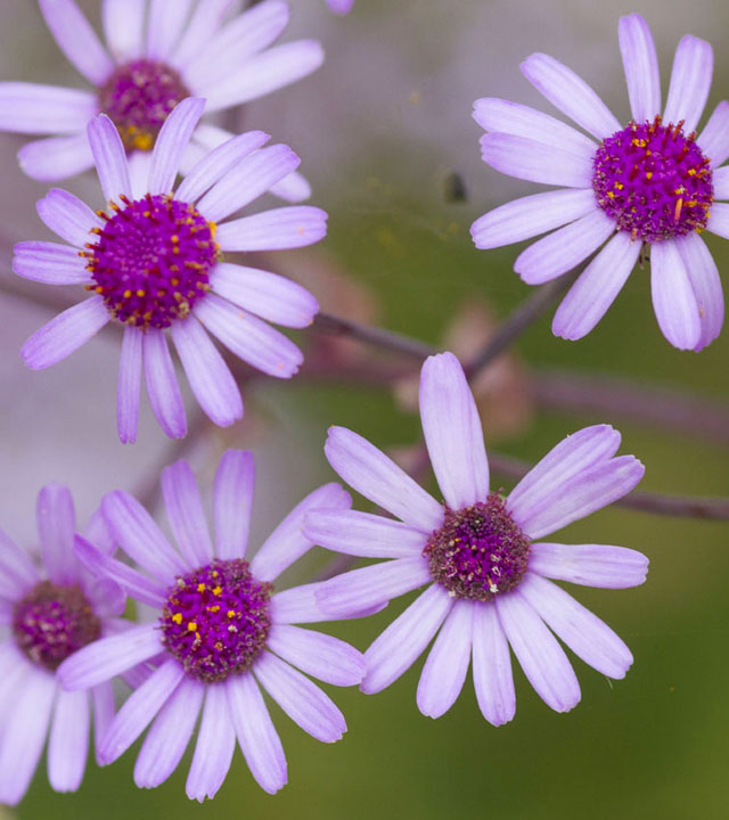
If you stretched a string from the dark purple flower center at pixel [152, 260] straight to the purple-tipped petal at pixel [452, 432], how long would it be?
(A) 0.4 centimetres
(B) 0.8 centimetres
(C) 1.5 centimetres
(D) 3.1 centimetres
(D) 3.1 centimetres

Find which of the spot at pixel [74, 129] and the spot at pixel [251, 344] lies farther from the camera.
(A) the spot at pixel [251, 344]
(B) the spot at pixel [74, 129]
(B) the spot at pixel [74, 129]

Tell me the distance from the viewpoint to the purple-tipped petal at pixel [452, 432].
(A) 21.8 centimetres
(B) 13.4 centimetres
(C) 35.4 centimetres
(B) 13.4 centimetres

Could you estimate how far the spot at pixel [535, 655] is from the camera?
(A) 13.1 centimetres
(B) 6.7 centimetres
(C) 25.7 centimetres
(A) 13.1 centimetres

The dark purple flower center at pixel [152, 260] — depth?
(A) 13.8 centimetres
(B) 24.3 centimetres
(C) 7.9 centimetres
(A) 13.8 centimetres

